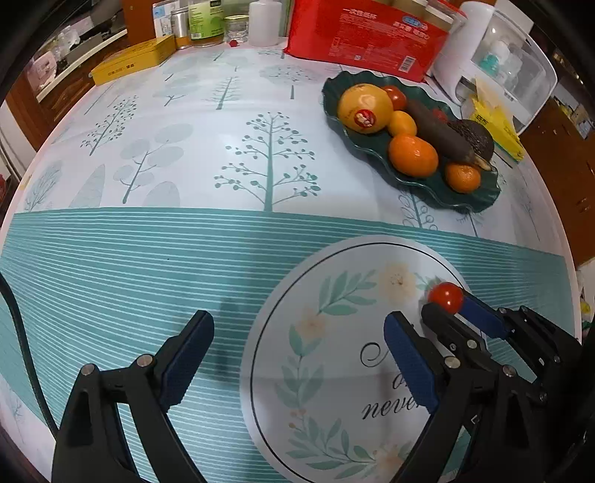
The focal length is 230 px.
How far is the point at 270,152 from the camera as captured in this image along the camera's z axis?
184mm

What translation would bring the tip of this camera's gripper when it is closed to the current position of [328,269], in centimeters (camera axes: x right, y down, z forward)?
(2.1, -2.3, 1.9)

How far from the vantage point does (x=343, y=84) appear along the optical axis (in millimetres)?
219

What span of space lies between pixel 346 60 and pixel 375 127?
23.6 cm

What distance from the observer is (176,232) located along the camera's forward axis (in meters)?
0.147

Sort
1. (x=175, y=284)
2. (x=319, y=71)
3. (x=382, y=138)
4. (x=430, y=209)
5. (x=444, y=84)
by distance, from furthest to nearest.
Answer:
(x=444, y=84), (x=319, y=71), (x=382, y=138), (x=430, y=209), (x=175, y=284)

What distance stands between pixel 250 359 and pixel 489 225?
274mm

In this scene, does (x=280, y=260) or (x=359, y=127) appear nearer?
(x=280, y=260)

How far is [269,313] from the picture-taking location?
0.442 ft

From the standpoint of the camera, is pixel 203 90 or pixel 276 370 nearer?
pixel 276 370

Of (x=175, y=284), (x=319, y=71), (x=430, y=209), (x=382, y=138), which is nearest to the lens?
(x=175, y=284)

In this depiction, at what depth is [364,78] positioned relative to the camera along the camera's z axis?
0.237 meters

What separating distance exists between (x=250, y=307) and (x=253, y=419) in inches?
2.80

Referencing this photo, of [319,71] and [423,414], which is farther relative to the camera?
[319,71]

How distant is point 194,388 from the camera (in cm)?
11.1

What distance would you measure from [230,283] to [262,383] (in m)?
0.065

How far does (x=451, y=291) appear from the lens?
0.423 ft

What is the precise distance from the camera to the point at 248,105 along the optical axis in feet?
0.690

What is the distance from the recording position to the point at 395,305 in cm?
14.5

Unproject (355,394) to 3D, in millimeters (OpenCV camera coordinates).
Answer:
(38, 90, 120)

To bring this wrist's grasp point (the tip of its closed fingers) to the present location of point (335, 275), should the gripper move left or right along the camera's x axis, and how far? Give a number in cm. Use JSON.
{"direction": "right", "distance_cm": 2.6}

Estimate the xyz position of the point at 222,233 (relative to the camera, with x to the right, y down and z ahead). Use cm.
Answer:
(-5.0, -1.3, 15.1)

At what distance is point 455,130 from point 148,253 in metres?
0.326

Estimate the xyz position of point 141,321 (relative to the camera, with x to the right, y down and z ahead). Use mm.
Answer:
(-102, 46, 121)

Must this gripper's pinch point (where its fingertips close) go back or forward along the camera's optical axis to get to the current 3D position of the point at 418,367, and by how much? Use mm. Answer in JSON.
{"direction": "back", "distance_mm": 59}

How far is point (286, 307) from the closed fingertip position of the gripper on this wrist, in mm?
9

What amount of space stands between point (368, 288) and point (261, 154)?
138mm
